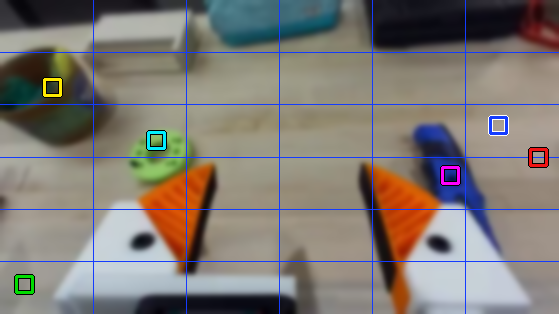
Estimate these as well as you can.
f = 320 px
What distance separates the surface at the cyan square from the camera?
19 inches
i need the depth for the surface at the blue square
17 inches
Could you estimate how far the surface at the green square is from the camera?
16 inches
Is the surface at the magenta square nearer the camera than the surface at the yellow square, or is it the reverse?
The surface at the magenta square
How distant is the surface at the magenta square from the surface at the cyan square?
16 inches
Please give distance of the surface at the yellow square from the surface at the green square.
11 inches
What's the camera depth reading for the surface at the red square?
16 inches
